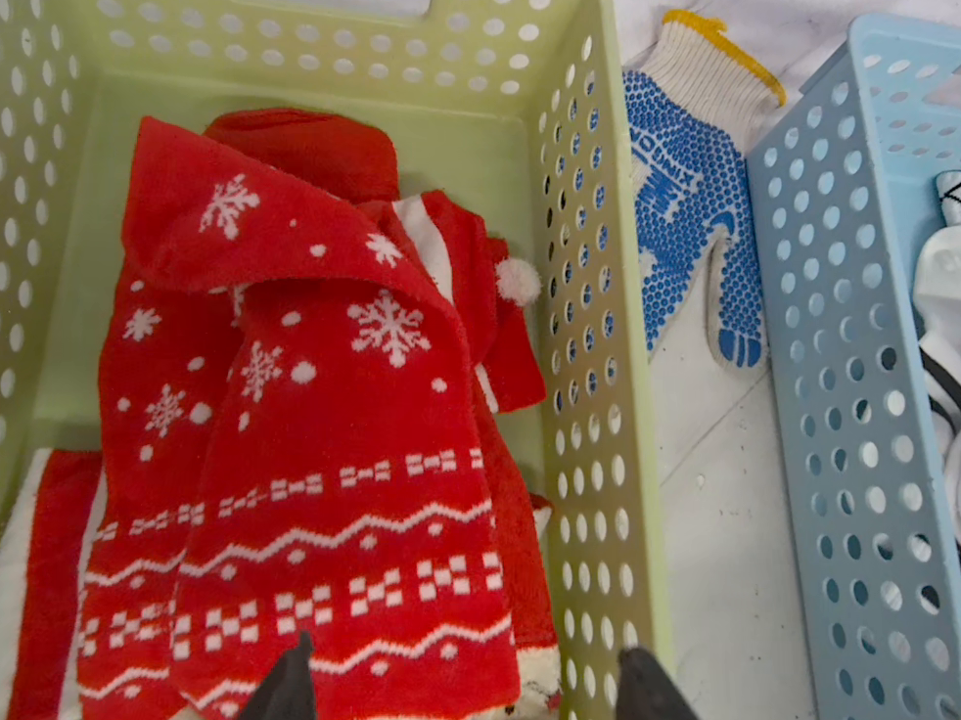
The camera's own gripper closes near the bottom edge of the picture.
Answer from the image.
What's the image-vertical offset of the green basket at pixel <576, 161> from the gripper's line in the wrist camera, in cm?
2.2 up
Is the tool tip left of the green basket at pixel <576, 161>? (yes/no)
Yes
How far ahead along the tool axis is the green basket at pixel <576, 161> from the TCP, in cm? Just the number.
18.8
